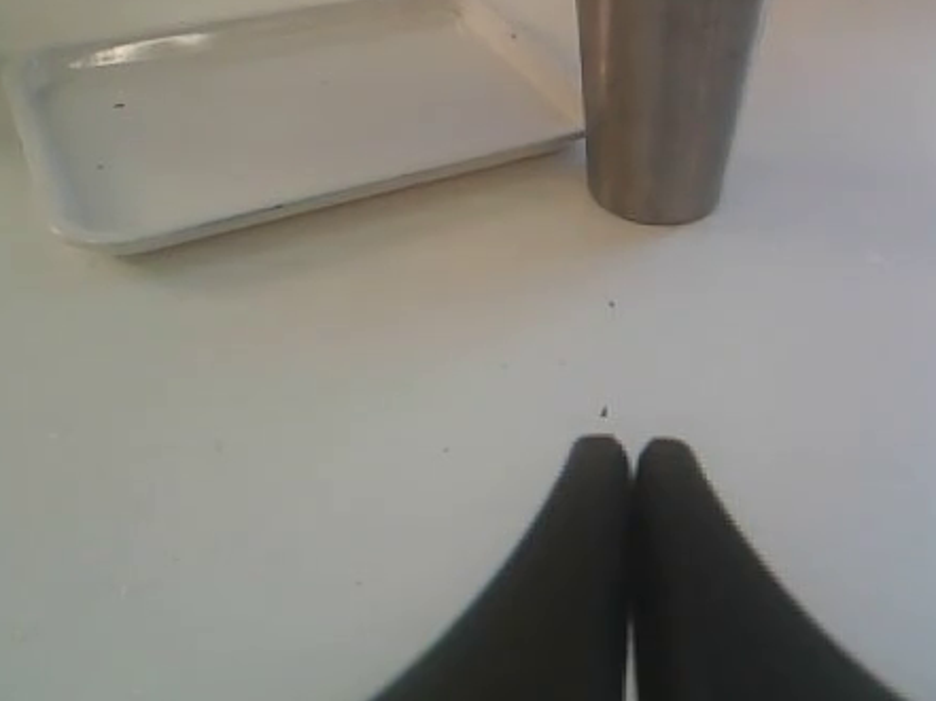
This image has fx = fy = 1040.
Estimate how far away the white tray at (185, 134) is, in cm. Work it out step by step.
Physical size ~ 24.9 cm
Edges: (30, 167), (531, 43)
Size in pixels = sqrt((531 - 30)**2 + (167 - 43)**2) = 516 px
Distance = focal length * physical size / size in pixels = 1040 * 24.9 / 516 = 50.2 cm
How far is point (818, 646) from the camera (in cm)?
7.5
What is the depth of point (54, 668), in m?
0.28
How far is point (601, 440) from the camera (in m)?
0.34
